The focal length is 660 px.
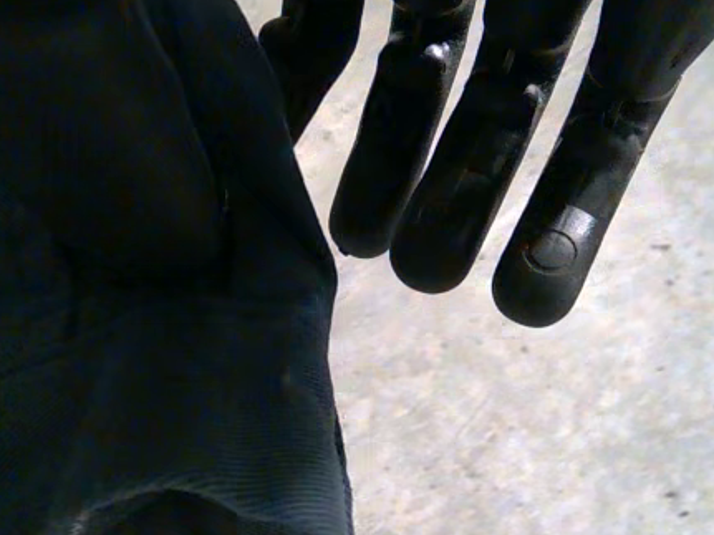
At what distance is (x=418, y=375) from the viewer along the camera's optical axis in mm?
771

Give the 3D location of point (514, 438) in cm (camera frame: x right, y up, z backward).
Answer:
(18.2, -19.8, -75.0)

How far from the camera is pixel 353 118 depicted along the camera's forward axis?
90.9cm

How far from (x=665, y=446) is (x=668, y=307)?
0.582 feet

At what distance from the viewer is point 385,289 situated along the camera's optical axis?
0.81m

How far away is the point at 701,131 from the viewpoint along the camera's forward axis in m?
0.94

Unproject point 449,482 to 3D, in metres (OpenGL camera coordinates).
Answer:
(0.104, -0.243, -0.724)

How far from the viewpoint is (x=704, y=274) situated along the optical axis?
85.3cm

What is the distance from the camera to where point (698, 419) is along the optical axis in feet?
2.54

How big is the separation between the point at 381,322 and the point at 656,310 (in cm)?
34.9

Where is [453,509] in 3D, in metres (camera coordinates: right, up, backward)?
(0.107, -0.269, -0.713)

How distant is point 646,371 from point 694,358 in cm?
6.6

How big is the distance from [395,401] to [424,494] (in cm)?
10.9

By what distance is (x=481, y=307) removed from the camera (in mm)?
811

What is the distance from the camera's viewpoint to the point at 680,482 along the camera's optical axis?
2.440 ft

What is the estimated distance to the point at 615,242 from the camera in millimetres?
861

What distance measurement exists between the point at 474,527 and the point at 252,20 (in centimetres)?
74.4
